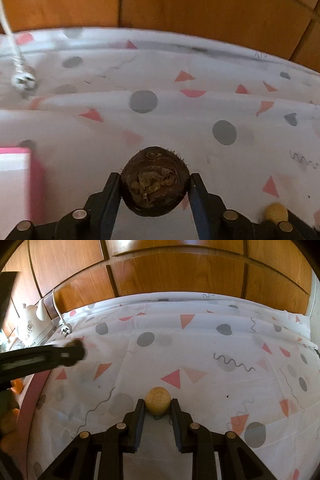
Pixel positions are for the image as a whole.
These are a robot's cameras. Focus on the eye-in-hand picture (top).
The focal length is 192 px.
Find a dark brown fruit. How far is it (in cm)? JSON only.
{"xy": [154, 185], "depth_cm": 10.7}
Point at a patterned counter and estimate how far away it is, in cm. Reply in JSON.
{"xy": [218, 103], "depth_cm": 21.5}
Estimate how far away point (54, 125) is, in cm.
17.3
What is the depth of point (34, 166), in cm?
13.1
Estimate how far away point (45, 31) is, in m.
0.244
